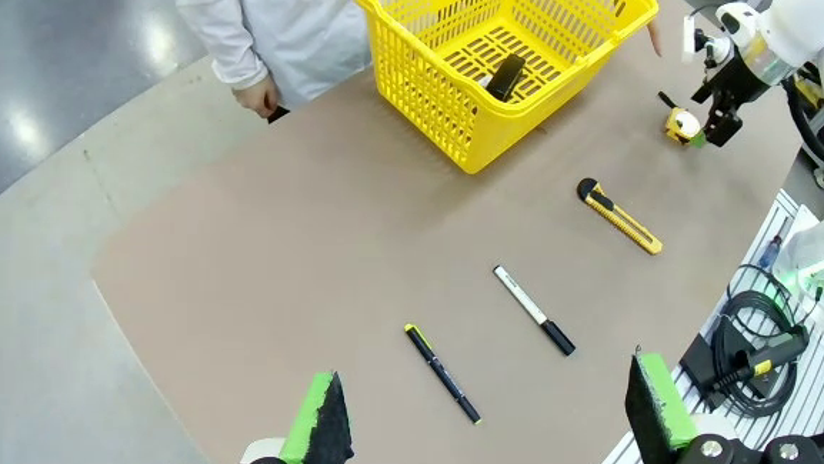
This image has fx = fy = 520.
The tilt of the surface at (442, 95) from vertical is 8 deg.
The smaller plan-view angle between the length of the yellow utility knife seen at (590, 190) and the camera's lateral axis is 45 deg.
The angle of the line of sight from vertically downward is 26 deg.
